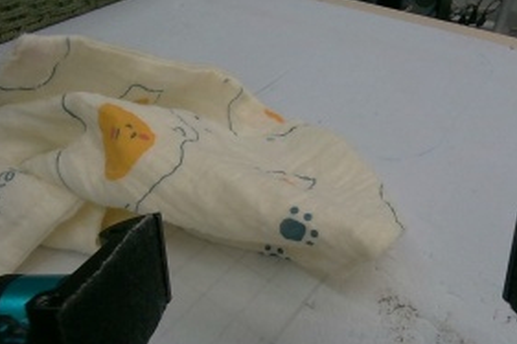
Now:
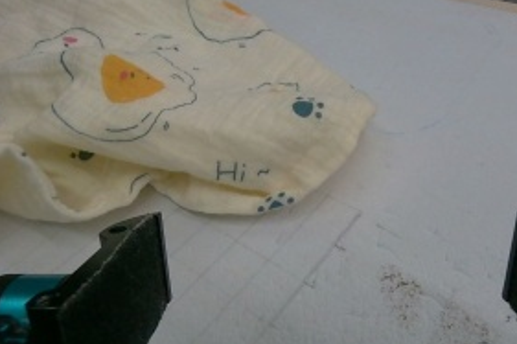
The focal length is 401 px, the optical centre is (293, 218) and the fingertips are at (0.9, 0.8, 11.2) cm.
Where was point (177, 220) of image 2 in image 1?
[178, 239]
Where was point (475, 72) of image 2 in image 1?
[468, 102]
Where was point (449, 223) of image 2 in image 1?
[444, 247]
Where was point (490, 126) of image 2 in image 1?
[482, 153]
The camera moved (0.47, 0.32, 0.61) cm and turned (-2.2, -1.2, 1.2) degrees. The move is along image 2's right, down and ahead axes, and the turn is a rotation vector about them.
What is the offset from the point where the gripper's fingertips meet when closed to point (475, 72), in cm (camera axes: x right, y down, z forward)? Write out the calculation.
In image 1: (468, 102)
Lens distortion: small
Corrected for the turn = (468, 102) rotated by (2.2, 1.2, -1.2) degrees = (478, 80)
Shift in y = 80 − 72 = 8 px, too small to triangulate
Depth by eye ≈ 27.2 cm
Right of the camera ≈ 12.5 cm
Down from the camera ≈ -10.0 cm
Offset = (right, down, depth) − fingertips = (12.5, -10.0, 27.2) − (0.9, 0.8, 11.2) = (11.6, -10.8, 16.0) cm
Would closing now pinch that exact spot? no
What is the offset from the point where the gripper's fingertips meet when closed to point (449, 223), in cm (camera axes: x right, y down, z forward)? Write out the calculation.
In image 1: (444, 247)
Lens distortion: small
Corrected for the turn = (444, 247) rotated by (2.2, 1.2, -1.2) degrees = (454, 228)
Shift in x = 454 − 449 = 5 px, too small to triangulate
Depth by eye ≈ 18.9 cm
Right of the camera = (x − centre x) × depth / focal length = (449 − 293) × 18.9 / 401 = 7.4 cm
Down from the camera = (y − centre y) × depth / focal length = (223 − 218) × 18.9 / 401 = 0.2 cm
Offset = (right, down, depth) − fingertips = (7.4, 0.2, 18.9) − (0.9, 0.8, 11.2) = (6.5, -0.6, 7.7) cm
Would closing now pinch that exact spot? no
